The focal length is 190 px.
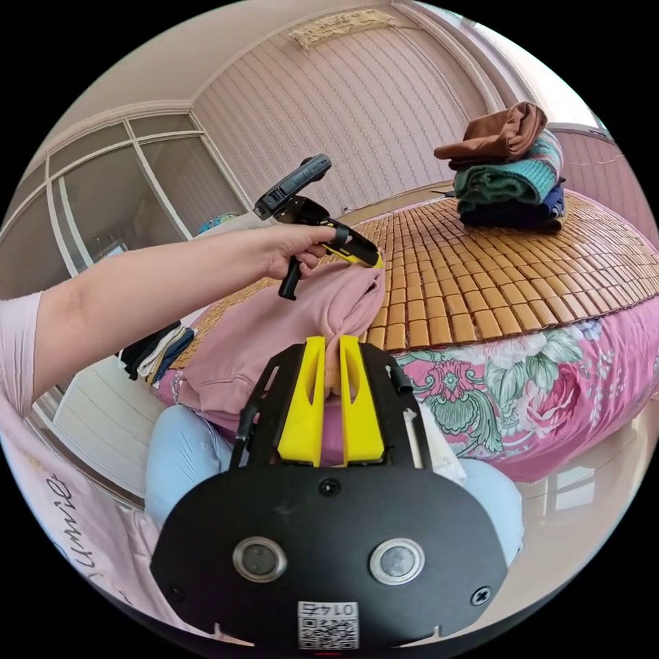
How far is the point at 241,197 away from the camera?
1717 millimetres

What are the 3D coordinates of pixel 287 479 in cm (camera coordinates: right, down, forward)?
(-1.2, 4.1, 4.5)

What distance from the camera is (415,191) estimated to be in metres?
1.174

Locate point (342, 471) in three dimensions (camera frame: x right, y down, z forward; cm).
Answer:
(0.4, 3.9, 4.7)

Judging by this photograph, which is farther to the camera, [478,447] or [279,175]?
[279,175]

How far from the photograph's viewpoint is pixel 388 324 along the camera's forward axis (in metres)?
0.223

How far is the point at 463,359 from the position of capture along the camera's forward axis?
0.148 meters

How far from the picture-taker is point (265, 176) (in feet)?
5.093

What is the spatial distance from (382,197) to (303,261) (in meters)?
1.816

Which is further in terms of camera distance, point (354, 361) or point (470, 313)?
point (470, 313)

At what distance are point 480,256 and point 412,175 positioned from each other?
5.731ft

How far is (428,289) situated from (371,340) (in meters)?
0.110

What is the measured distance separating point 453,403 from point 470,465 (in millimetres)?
55

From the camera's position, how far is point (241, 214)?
1.799 meters

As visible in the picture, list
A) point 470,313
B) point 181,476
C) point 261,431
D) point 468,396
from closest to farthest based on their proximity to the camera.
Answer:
point 261,431, point 468,396, point 470,313, point 181,476

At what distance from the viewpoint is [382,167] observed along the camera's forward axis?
4.273ft

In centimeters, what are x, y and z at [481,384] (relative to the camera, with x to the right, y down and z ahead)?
(12.4, 4.0, 12.7)

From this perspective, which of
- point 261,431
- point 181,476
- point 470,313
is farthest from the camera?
point 181,476

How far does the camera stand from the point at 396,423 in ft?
0.214

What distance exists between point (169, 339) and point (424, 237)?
96.1cm

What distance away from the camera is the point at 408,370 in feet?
0.558

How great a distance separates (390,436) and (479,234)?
421 millimetres

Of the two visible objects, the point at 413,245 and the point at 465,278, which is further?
the point at 413,245
